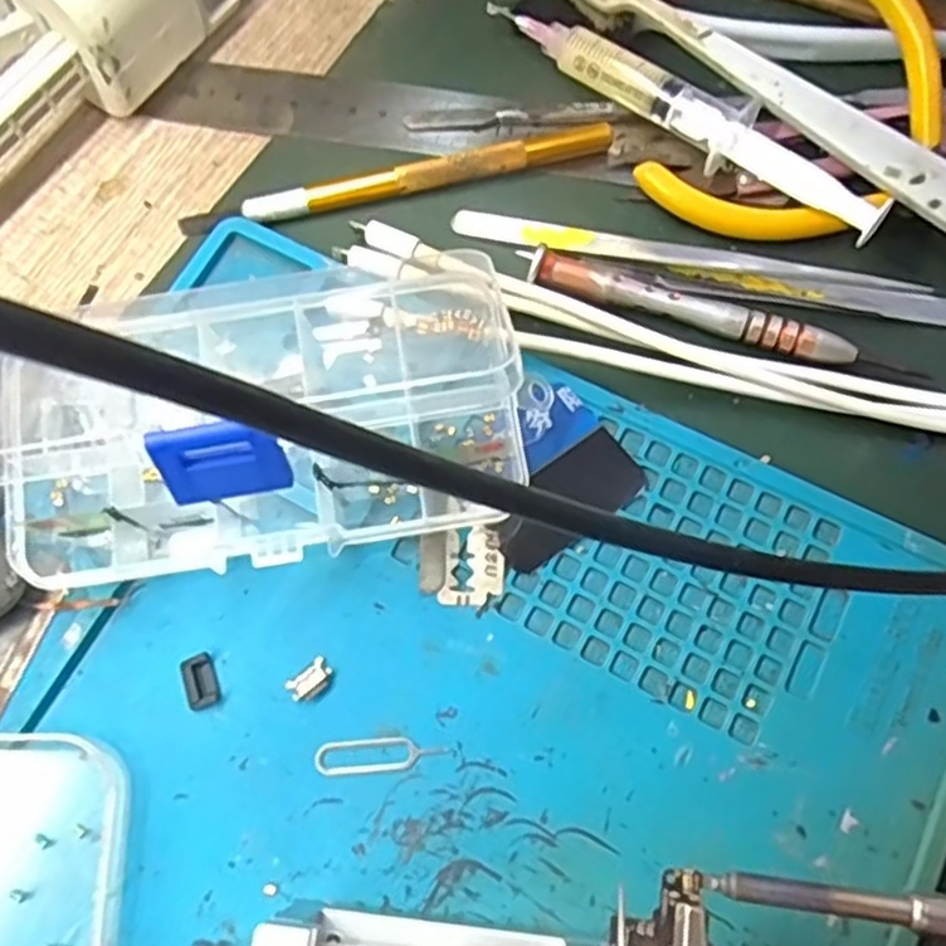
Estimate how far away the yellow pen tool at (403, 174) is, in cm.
25.5
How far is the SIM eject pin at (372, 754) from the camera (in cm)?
20.3
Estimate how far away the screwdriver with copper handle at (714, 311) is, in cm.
23.4
